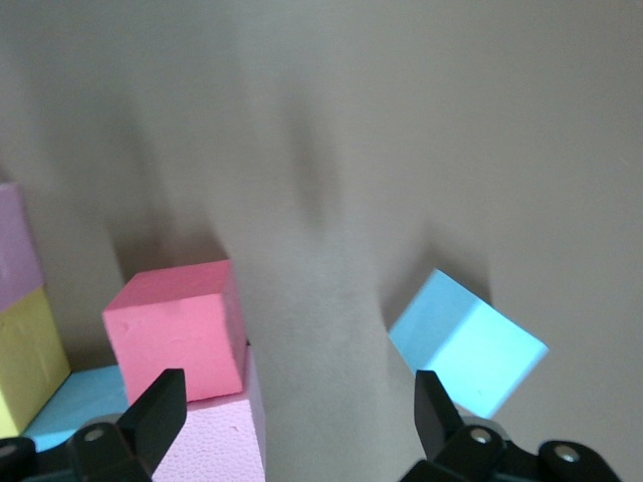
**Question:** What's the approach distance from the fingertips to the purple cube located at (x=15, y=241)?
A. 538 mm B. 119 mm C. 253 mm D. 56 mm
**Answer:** D. 56 mm

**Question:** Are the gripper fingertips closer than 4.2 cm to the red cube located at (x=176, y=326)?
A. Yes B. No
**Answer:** B. No

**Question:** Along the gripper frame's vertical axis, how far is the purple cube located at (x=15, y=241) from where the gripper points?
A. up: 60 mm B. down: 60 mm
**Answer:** A. up: 60 mm

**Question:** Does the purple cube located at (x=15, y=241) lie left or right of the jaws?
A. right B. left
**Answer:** B. left

